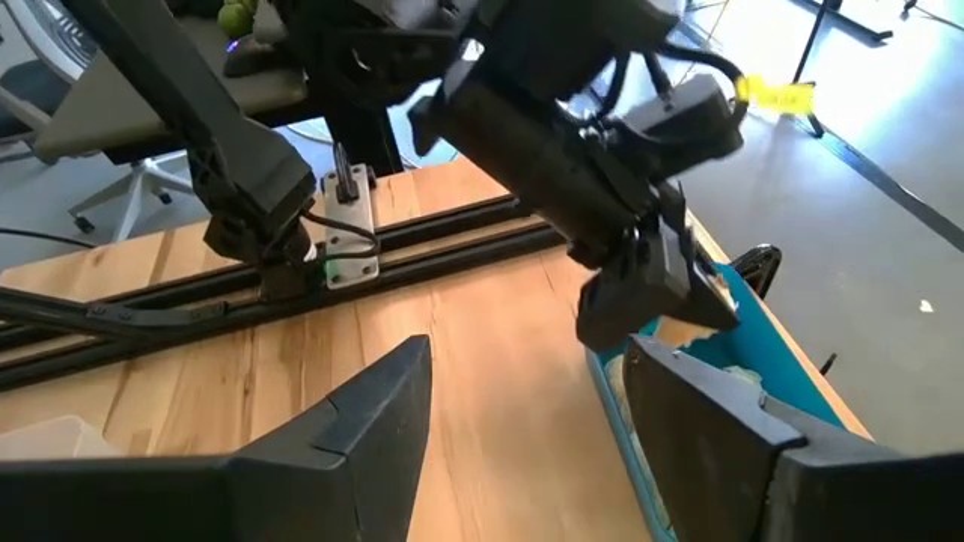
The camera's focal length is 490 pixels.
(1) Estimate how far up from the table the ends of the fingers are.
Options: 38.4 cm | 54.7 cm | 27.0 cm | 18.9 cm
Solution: 27.0 cm
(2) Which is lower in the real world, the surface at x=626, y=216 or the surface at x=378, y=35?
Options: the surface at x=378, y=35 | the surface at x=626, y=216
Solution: the surface at x=626, y=216
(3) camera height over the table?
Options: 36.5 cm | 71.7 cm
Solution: 36.5 cm
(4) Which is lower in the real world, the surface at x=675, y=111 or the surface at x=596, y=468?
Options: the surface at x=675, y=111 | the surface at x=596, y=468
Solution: the surface at x=596, y=468
